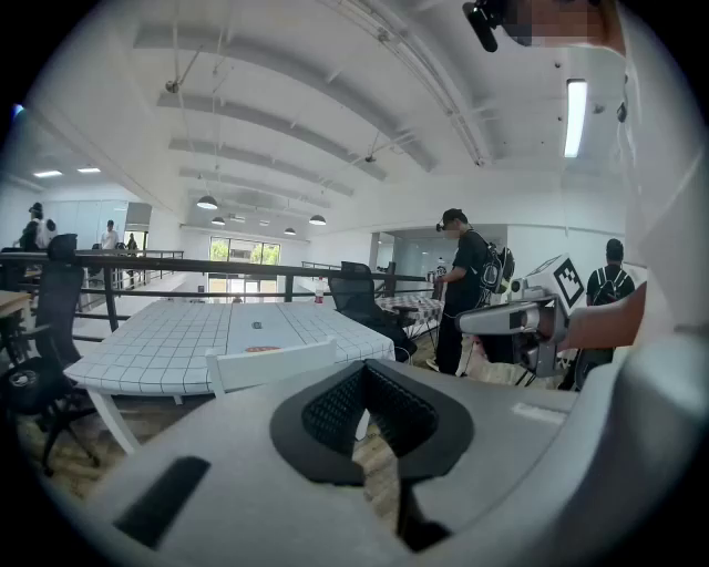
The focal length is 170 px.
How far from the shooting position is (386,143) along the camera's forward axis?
8.492ft

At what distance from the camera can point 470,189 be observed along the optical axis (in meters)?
2.827

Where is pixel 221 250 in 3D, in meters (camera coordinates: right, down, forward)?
(-4.877, -1.107, 4.902)

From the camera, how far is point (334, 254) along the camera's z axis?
5.817 metres

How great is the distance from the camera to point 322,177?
4.383 metres

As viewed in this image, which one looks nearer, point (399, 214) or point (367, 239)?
point (399, 214)

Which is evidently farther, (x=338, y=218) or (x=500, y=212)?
(x=338, y=218)

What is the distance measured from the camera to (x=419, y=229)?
4289 mm

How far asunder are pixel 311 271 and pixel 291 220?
5790mm

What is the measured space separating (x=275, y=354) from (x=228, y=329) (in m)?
0.420

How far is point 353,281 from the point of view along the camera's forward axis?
5.213 ft

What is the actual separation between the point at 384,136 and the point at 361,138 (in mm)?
509

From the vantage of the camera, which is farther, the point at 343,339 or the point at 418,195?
the point at 418,195

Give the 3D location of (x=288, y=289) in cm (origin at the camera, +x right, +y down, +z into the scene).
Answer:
(-58.4, 6.4, 133.2)

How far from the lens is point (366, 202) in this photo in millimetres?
4906

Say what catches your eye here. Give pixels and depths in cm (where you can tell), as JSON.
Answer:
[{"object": "chair backrest", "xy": [273, 364], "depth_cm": 40.4}, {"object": "person", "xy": [461, 287]}]

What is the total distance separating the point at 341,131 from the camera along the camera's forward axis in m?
2.673

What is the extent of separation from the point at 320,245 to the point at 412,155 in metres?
4.204
